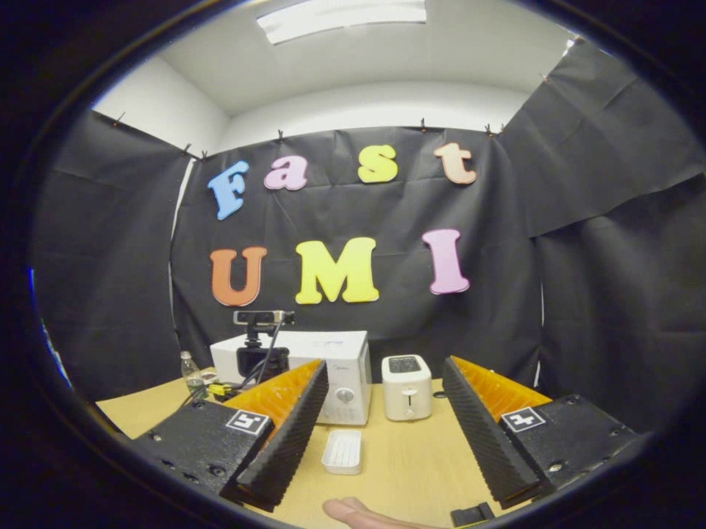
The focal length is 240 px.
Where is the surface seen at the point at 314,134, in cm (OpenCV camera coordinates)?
(-24.9, -87.4, 119.8)

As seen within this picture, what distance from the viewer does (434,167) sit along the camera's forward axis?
1.084 m

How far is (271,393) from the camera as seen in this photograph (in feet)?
0.336

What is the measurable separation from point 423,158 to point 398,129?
297 mm

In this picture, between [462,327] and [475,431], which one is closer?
[475,431]

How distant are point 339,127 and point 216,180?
865 mm

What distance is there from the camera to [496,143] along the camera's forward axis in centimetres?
102.7

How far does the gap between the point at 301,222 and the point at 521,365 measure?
1286mm

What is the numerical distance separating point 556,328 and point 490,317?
311 mm

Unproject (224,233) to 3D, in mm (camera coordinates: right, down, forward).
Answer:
(-682, -188, 1114)

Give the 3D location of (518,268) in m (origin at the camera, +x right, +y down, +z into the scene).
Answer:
(0.723, 0.017, 0.862)

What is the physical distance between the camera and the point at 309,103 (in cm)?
147.9

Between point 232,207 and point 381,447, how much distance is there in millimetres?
1327

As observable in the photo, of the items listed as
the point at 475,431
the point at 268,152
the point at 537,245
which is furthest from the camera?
the point at 268,152

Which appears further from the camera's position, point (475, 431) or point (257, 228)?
point (257, 228)

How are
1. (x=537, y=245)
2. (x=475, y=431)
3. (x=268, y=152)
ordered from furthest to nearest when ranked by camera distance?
(x=268, y=152) > (x=537, y=245) > (x=475, y=431)

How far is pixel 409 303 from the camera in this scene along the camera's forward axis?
0.954 m

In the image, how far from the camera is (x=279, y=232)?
3.575 feet

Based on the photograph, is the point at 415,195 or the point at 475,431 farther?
the point at 415,195

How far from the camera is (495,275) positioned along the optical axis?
906 mm

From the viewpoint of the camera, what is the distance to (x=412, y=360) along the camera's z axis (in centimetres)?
67.4

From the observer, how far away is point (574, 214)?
21.36 inches

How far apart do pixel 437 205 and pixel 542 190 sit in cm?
51.4
